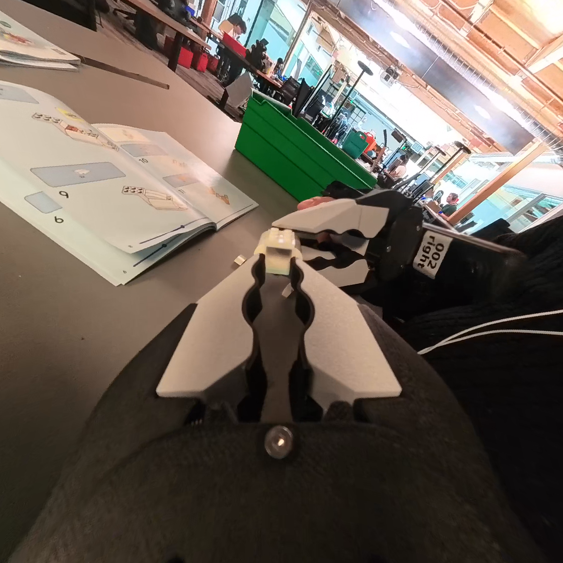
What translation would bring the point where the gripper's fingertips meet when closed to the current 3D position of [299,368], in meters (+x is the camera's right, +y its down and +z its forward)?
(0.014, 0.087, 0.043)

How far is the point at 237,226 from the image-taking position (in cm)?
28.8

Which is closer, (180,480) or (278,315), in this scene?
(180,480)

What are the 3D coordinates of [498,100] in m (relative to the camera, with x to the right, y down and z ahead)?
(3.781, -3.156, 4.124)

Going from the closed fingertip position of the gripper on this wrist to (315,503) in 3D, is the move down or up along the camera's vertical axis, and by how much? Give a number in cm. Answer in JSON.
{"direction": "down", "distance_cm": 5.5}

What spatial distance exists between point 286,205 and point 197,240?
0.776ft

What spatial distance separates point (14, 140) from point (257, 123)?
366 mm

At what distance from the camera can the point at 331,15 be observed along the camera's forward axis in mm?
4857

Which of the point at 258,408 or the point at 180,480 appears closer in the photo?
the point at 180,480

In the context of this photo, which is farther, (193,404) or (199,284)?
(199,284)

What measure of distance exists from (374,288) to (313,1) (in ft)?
23.746

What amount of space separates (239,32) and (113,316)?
607.0 centimetres

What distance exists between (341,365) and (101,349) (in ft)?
0.430

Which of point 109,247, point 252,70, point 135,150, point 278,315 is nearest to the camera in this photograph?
point 109,247

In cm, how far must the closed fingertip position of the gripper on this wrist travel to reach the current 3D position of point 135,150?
23.8

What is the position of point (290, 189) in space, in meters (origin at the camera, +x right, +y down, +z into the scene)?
(0.018, -0.183, 0.469)

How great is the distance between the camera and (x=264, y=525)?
40 mm

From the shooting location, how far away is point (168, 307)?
168 millimetres

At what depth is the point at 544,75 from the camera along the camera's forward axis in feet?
12.441

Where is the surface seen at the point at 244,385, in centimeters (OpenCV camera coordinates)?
(-1.1, 3.1, 7.0)

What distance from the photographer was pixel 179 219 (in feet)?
0.651

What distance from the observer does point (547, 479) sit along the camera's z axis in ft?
0.387

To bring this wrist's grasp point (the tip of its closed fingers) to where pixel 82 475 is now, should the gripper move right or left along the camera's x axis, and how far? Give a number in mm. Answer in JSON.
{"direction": "left", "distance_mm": 41}

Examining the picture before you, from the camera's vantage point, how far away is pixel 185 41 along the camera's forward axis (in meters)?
3.878

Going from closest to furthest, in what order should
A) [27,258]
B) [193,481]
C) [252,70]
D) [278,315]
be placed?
[193,481], [27,258], [278,315], [252,70]

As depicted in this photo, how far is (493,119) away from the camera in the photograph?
14.659ft
